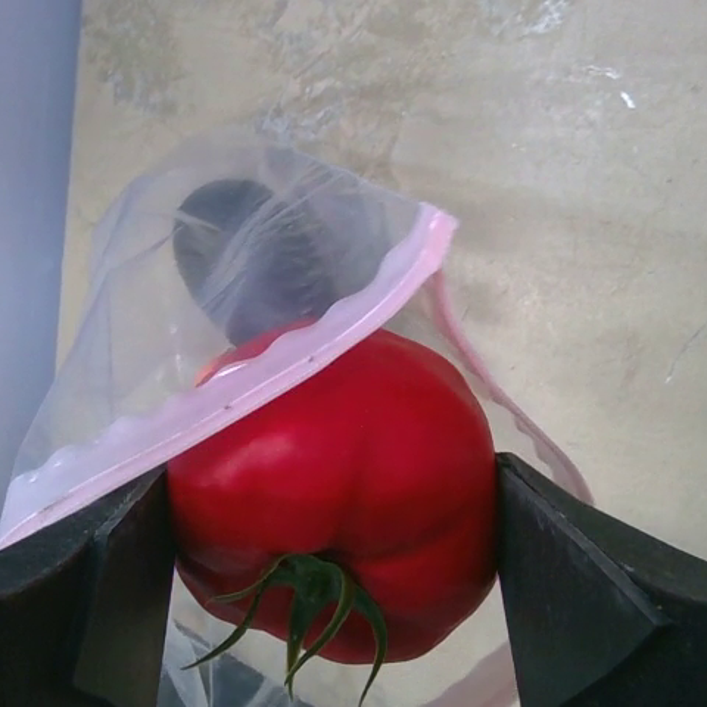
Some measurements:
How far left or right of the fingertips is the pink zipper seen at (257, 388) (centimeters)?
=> 1.4 cm left
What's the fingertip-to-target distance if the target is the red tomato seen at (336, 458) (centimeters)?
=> About 3.9 cm
